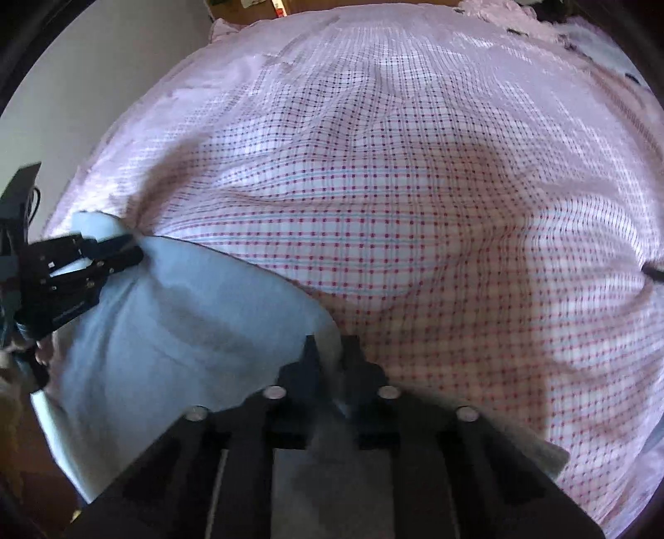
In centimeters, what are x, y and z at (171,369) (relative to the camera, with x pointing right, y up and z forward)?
(-9.1, -5.1, 11.8)

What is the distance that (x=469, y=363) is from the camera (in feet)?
0.292

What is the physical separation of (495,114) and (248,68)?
0.352 metres

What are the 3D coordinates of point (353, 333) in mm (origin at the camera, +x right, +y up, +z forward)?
(9, -22, 106)

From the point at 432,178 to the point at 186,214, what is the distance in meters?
0.158

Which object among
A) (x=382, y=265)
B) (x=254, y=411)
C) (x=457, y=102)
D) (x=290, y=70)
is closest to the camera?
(x=254, y=411)

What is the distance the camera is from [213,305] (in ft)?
0.410

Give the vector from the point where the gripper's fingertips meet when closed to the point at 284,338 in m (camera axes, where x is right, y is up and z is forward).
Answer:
(-0.022, 0.011, -0.019)

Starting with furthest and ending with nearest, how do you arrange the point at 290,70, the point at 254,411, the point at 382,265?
the point at 290,70, the point at 382,265, the point at 254,411

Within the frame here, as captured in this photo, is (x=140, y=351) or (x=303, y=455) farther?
(x=140, y=351)

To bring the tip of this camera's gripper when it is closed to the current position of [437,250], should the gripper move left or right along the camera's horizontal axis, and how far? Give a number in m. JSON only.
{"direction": "right", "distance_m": 0.047}

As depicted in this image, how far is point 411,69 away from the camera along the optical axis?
17.5 centimetres

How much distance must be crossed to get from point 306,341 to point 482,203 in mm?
109

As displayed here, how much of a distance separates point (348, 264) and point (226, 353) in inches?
2.88

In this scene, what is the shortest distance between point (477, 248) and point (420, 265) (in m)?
0.029

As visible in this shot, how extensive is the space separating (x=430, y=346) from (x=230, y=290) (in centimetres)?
9.8

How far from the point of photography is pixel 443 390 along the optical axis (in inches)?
3.47

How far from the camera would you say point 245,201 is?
5.64 inches

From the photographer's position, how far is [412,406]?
7.0 cm

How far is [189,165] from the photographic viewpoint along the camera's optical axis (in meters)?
0.184

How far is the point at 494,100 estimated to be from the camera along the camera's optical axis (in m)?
0.141

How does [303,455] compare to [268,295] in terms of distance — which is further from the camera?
[268,295]

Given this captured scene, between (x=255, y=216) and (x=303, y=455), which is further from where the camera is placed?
(x=255, y=216)

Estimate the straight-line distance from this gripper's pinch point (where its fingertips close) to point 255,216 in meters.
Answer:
0.084

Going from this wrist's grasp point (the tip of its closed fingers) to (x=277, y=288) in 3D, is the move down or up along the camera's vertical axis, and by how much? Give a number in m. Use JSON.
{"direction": "up", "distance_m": 0.033}

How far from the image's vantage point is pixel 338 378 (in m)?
0.097

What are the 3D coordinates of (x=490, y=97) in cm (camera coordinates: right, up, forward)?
(13.4, 15.5, 14.3)
